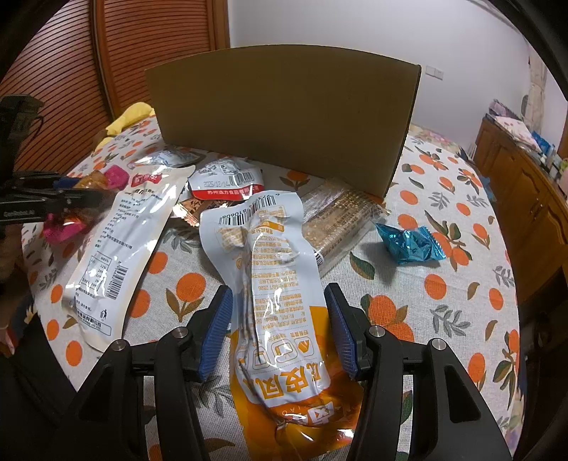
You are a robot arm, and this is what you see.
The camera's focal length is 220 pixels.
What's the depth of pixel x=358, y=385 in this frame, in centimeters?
7.3 cm

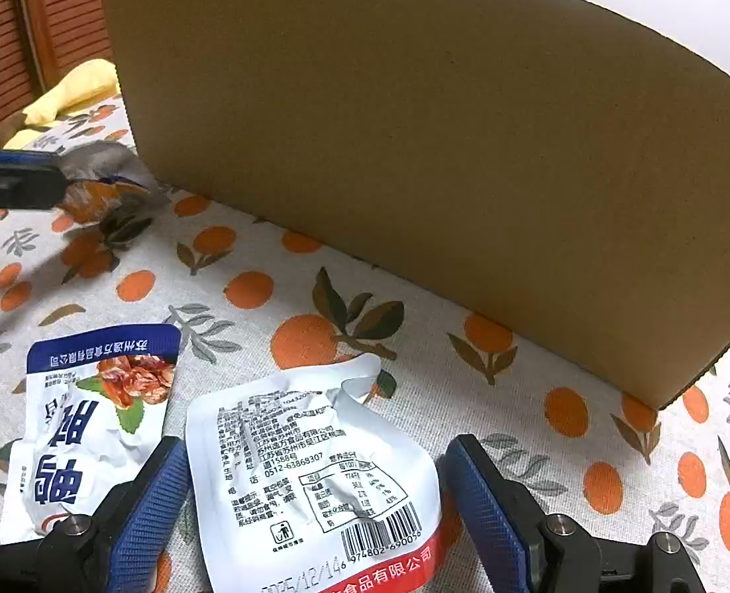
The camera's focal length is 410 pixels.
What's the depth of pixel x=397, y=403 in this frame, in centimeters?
12.9 cm

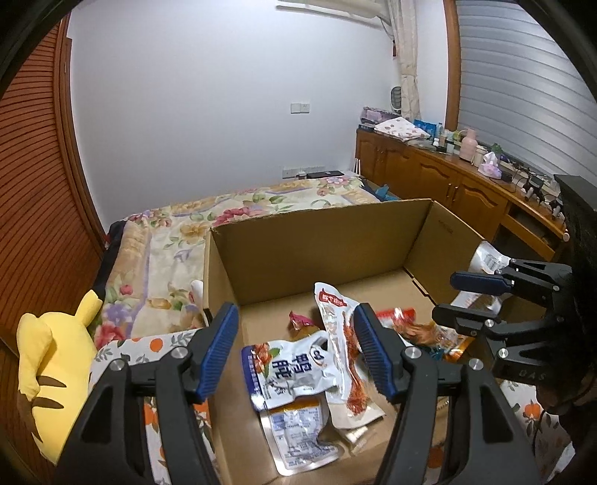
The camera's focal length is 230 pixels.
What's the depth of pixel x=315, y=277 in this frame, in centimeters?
29.7 cm

